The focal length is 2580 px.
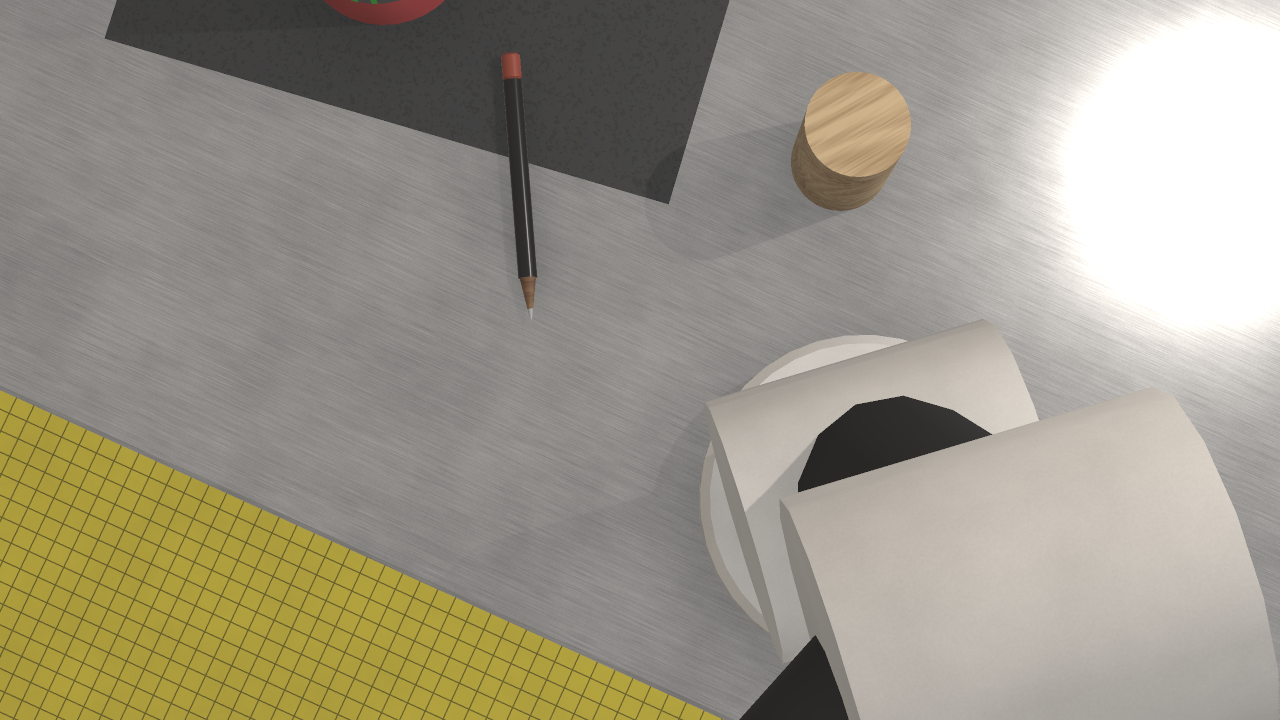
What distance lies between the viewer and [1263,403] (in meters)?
1.12

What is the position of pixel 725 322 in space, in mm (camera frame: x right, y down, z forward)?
(37, -16, 1125)

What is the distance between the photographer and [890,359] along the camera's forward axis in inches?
38.89

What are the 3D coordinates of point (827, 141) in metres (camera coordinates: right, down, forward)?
(0.076, -0.088, 1.043)

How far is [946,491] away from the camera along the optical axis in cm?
72.2

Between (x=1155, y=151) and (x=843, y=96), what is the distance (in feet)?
0.56

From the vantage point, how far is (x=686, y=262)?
1127 mm

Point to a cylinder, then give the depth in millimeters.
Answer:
(850, 140), 1043 millimeters

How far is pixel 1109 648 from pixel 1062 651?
1.3cm

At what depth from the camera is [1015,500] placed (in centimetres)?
71.3

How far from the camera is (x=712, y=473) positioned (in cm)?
108.3

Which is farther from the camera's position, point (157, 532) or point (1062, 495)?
point (157, 532)

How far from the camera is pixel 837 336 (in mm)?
1124

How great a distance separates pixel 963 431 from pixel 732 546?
233 millimetres

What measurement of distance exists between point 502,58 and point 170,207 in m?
0.16

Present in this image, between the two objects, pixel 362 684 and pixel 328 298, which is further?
pixel 362 684

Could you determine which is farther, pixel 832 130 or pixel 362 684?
pixel 362 684

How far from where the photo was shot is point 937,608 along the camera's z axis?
70.0 cm
